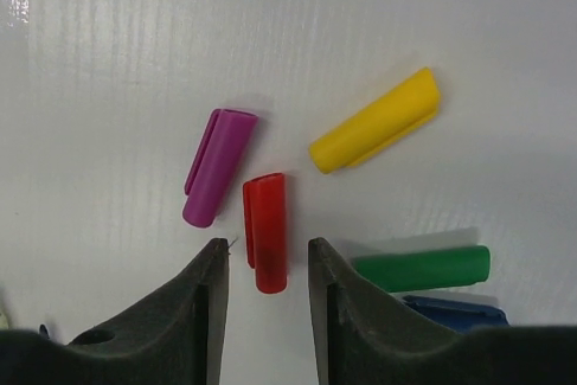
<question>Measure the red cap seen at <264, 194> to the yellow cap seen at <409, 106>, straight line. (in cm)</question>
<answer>5 centimetres</answer>
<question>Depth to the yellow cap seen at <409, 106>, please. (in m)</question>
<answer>0.13 metres</answer>
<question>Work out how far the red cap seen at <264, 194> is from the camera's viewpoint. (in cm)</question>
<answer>15 centimetres</answer>
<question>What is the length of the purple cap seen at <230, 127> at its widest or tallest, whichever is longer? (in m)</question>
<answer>0.04 metres</answer>
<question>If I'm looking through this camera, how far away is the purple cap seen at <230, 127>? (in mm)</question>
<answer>144 millimetres</answer>
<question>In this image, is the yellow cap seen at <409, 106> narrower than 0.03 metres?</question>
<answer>yes</answer>
